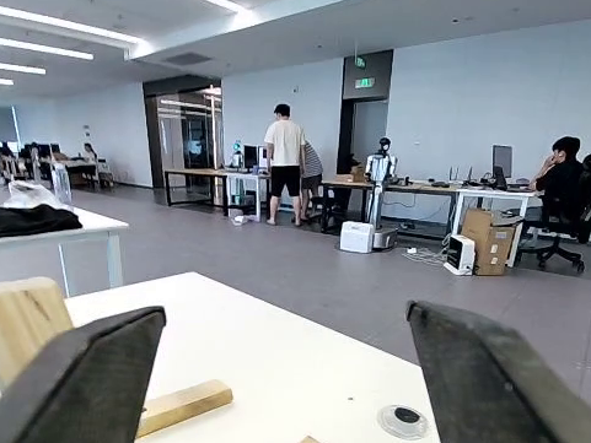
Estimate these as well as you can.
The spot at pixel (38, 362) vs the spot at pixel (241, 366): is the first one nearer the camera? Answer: yes
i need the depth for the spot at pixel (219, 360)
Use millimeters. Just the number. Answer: 509
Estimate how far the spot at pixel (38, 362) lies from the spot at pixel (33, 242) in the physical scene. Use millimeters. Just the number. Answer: 1492
